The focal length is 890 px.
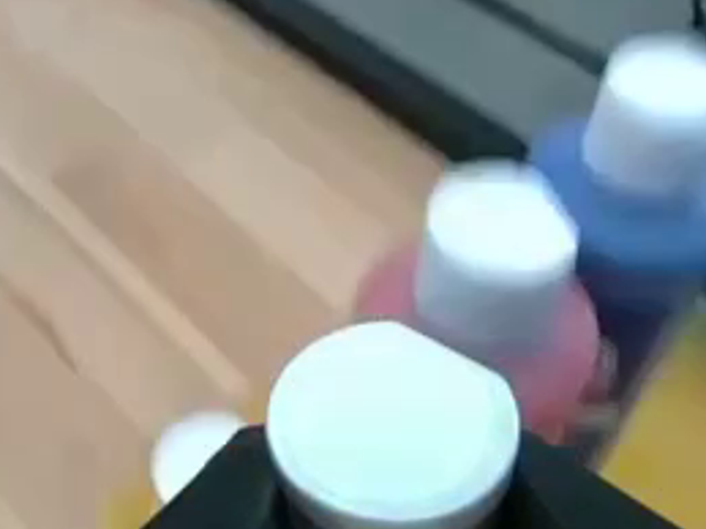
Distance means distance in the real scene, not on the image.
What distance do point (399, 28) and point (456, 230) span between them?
188.7 centimetres

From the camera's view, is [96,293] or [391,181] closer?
[96,293]

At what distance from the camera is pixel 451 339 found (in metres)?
0.16

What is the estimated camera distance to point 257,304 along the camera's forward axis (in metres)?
0.35

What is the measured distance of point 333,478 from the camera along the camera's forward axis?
0.09 metres

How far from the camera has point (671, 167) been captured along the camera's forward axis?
18.6cm

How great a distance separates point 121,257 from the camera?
0.36m

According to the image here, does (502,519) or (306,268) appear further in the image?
(306,268)

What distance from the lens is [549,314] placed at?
162 millimetres

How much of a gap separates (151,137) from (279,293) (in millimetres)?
113

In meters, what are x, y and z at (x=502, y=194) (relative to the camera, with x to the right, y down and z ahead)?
(0.027, -0.012, 0.163)

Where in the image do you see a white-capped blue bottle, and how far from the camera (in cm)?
[382,519], 8.4 cm

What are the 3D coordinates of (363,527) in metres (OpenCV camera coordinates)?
(0.001, 0.026, 0.085)

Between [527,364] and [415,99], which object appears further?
[415,99]

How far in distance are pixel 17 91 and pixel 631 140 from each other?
338 mm

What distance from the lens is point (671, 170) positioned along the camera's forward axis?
18.7 cm

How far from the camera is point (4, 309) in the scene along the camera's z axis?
34.2cm

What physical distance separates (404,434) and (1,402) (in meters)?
0.26
